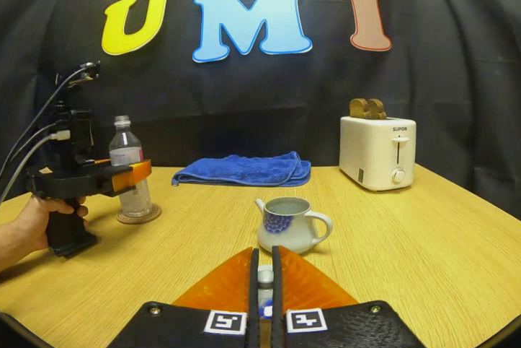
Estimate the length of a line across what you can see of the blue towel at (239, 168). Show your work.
Actual size ≈ 33.5 cm
Edge pixels: (184, 168), (310, 168)
Apparent size = 310 - 184 = 126 px
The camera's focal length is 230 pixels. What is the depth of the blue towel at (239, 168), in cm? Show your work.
Distance = focal length × actual size / apparent size = 230 × 33.5 / 126 = 61.2 cm
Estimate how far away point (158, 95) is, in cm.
65.0
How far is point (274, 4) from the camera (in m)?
0.572
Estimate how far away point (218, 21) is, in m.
0.588
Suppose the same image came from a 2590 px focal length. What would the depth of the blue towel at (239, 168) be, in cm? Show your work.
Distance = focal length × actual size / apparent size = 2590 × 33.5 / 126 = 688.6 cm
